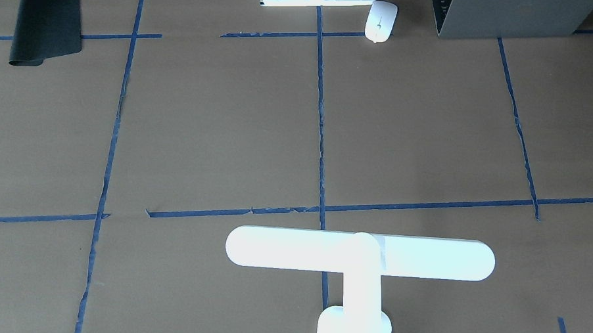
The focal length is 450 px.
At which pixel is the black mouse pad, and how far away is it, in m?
(47, 25), 0.978 m
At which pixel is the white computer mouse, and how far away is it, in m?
(380, 19), 0.992 m
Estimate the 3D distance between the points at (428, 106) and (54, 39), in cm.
80.2
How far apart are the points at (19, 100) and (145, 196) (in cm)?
34.5
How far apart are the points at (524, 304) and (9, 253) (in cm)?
89.1
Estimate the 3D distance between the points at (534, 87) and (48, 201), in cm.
97.5
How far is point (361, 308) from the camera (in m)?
0.44
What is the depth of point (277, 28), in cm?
100.3
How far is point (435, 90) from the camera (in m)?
0.96
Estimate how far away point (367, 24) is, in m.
0.99
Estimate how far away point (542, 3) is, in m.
0.90
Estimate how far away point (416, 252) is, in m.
0.47
